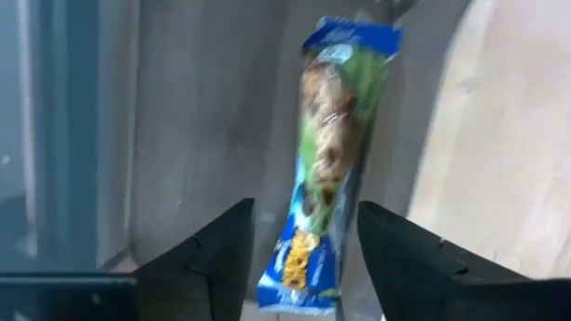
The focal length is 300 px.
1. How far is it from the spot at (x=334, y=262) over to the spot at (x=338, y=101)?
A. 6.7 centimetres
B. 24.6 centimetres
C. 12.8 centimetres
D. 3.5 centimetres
A
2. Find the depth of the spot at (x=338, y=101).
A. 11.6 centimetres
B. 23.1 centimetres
A
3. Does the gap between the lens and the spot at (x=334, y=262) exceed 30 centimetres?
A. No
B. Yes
A
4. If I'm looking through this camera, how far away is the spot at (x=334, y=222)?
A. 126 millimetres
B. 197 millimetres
A
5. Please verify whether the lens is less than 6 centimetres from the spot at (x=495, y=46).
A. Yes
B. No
B
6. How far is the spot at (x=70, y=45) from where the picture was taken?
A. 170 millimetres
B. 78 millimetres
A
